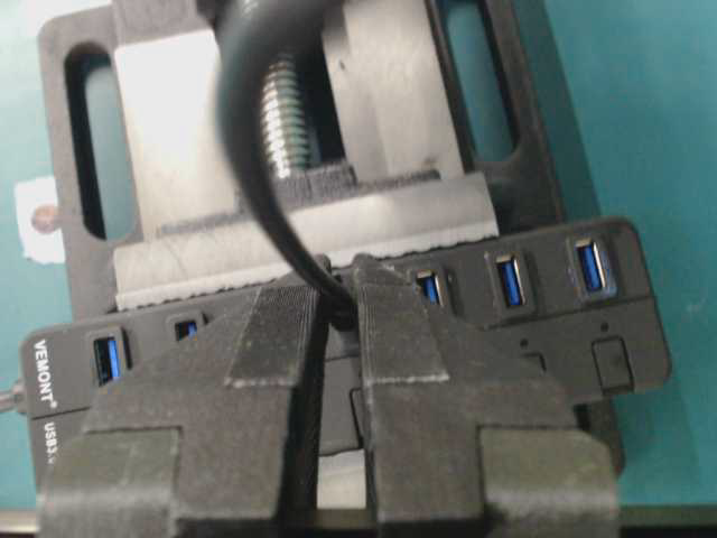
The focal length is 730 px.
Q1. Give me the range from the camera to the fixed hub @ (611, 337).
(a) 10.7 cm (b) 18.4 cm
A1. b

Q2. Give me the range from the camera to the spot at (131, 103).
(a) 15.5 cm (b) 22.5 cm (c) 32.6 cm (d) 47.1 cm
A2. b

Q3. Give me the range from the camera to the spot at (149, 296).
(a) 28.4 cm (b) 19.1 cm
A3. b

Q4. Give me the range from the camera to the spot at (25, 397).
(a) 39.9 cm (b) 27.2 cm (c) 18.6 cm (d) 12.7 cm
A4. c

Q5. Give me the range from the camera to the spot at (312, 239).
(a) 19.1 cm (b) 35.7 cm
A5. a

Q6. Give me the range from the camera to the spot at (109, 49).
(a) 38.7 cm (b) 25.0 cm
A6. b

